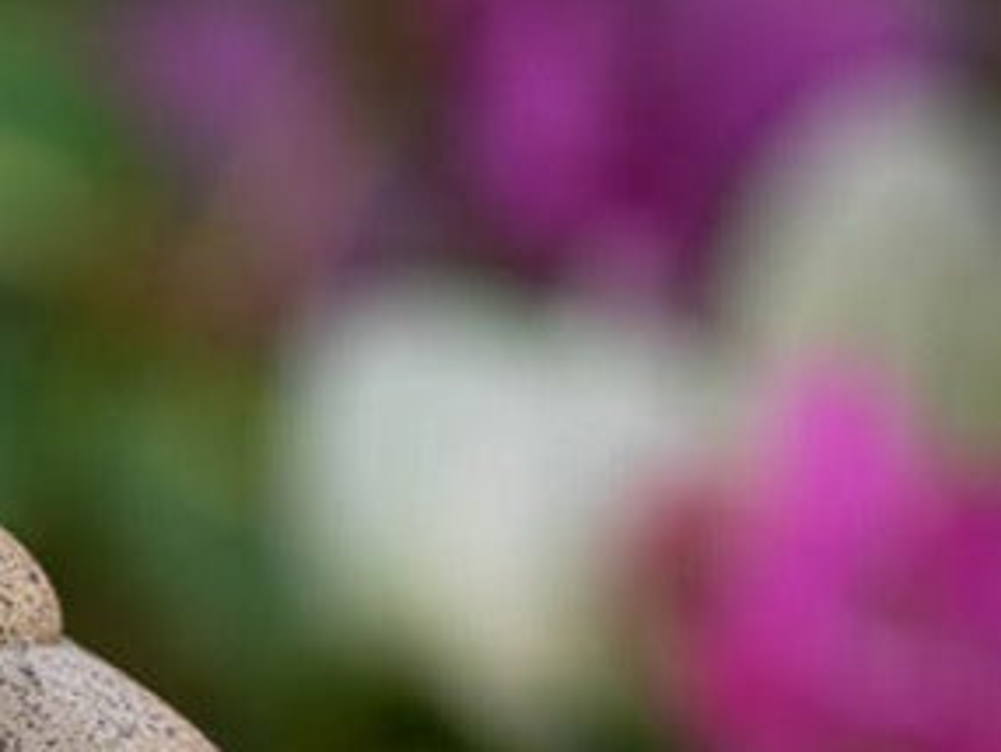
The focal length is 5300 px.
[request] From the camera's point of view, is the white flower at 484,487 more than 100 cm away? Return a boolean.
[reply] false
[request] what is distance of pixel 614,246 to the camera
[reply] 43.3 cm
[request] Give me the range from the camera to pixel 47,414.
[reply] 45.0 cm
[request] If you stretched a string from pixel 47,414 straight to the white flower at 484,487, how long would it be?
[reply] 6.3 cm
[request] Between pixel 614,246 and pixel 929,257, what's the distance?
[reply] 3.5 cm
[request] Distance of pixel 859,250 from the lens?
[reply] 40.5 cm
